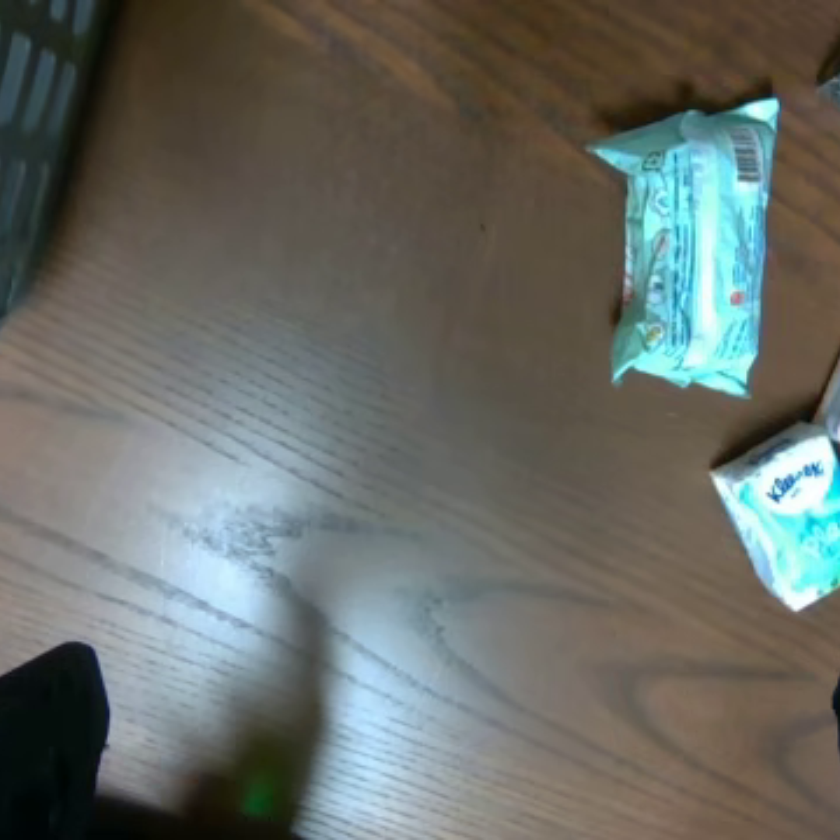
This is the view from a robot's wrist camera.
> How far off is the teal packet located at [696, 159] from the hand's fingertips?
Approximately 26.3 cm
